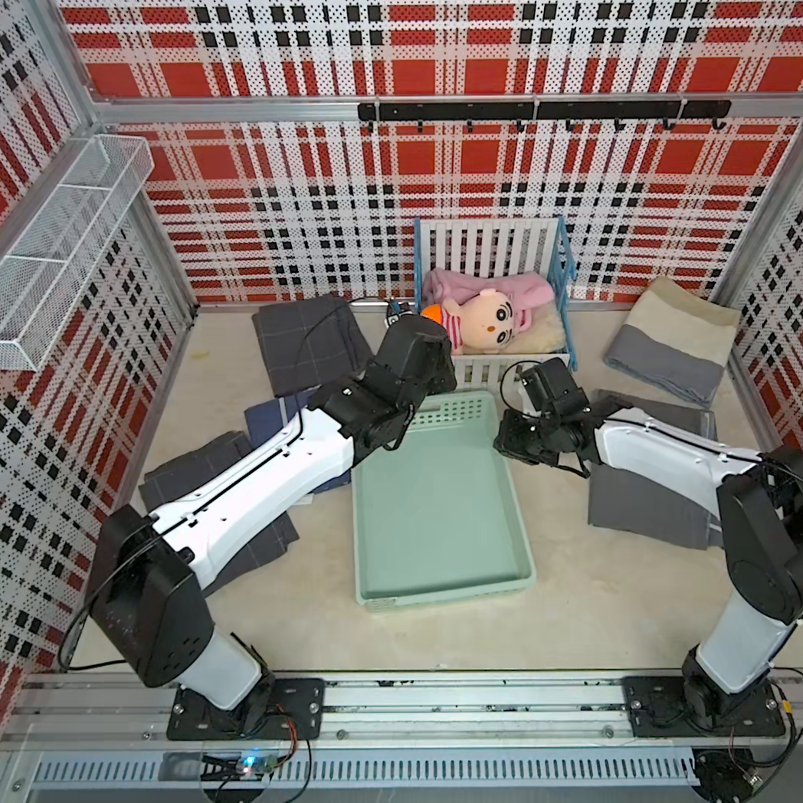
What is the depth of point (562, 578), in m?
0.865
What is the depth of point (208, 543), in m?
0.441
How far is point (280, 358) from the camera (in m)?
1.126
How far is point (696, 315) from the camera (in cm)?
119.1
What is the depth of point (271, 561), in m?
0.871
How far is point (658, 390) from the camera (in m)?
1.096
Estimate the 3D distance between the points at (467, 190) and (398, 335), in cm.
58.6
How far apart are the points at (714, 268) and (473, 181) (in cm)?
56.6
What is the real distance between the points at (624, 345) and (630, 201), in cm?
28.3
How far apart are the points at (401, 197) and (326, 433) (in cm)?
67.4
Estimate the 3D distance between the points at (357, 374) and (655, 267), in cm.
68.2
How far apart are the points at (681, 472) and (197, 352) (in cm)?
97.2
